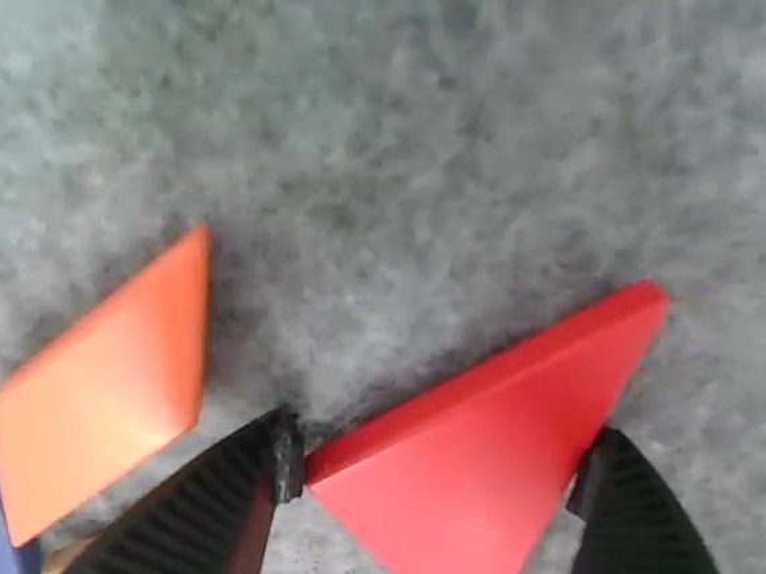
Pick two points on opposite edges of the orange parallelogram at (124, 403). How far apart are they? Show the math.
True size: about 2.5 cm
Edges: (65, 330), (160, 448)
Size in pixels = sqrt((160 - 65)^2 + (448 - 330)^2) = 151 px
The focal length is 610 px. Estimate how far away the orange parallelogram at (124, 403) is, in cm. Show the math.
Depth = focal length * true size / size in pixels = 610 * 2.5 / 151 = 10.1 cm
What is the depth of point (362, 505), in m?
0.116
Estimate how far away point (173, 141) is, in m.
0.084
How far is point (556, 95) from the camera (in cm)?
8.0
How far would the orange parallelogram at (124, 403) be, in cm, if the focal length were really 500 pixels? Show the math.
Depth = focal length * true size / size in pixels = 500 * 2.5 / 151 = 8.3 cm
